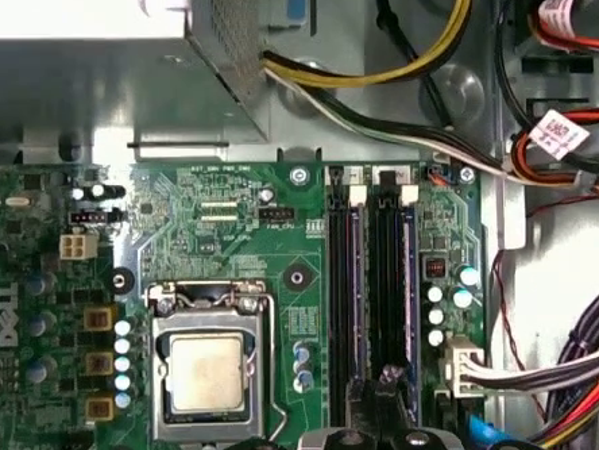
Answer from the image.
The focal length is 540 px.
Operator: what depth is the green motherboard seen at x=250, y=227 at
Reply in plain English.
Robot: Maybe 0.231 m.
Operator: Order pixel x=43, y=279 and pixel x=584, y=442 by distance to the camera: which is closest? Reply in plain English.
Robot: It's pixel x=584, y=442.
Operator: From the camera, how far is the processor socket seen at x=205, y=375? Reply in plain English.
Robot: It's 0.227 m away.
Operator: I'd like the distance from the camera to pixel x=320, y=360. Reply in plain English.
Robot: Pixel x=320, y=360 sits about 0.232 m away.
